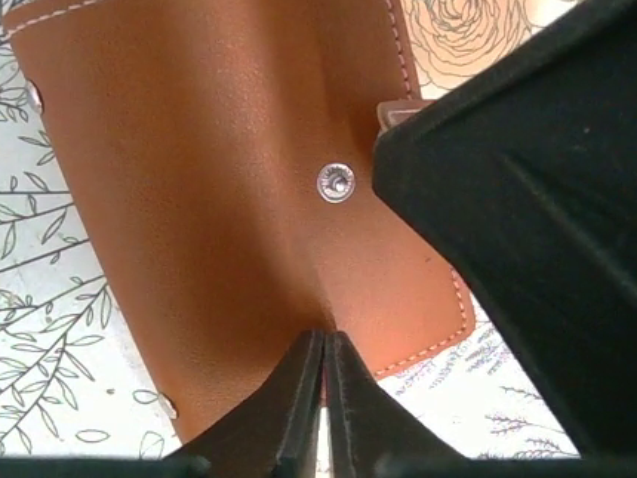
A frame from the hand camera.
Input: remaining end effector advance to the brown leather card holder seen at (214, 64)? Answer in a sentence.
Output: Only counting the approach direction, the brown leather card holder seen at (214, 64) is forward of the fingertip plane by 2.9 centimetres.
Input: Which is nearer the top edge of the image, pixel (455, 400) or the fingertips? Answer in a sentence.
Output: The fingertips are closer to the top edge than pixel (455, 400).
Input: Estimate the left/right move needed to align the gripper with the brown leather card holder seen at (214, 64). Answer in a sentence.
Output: The left-right offset of the brown leather card holder seen at (214, 64) with respect to the end effector is 2.1 centimetres left.
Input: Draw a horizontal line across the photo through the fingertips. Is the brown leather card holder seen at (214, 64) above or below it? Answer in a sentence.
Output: In the photo, the brown leather card holder seen at (214, 64) is above the fingertips.
